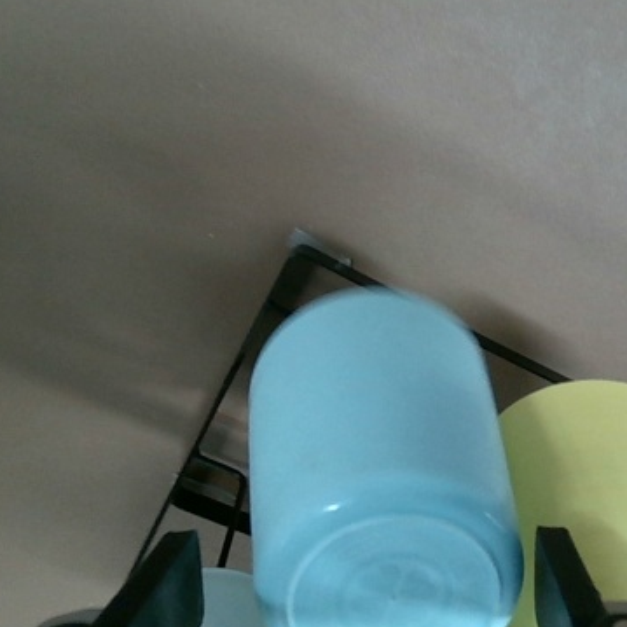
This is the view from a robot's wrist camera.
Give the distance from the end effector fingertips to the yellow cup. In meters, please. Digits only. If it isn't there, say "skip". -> 0.065
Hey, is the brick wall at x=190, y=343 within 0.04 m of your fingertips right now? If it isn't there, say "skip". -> skip
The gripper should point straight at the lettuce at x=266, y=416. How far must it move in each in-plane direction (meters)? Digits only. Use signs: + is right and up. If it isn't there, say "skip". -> skip
